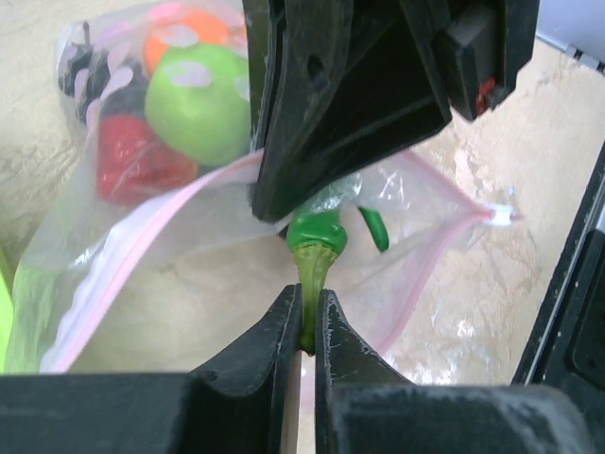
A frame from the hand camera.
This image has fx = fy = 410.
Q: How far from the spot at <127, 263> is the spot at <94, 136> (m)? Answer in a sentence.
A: A string stretched from the spot at <94, 136> to the spot at <127, 263> would measure 0.178 metres.
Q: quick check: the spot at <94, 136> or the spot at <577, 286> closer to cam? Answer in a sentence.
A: Between the spot at <577, 286> and the spot at <94, 136>, the nearer to the camera turns out to be the spot at <94, 136>.
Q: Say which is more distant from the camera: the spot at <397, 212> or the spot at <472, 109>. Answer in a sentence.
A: Between the spot at <397, 212> and the spot at <472, 109>, the more distant from the lens is the spot at <397, 212>.
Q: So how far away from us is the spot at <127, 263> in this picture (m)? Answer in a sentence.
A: In this image, the depth of the spot at <127, 263> is roughly 0.116 metres.
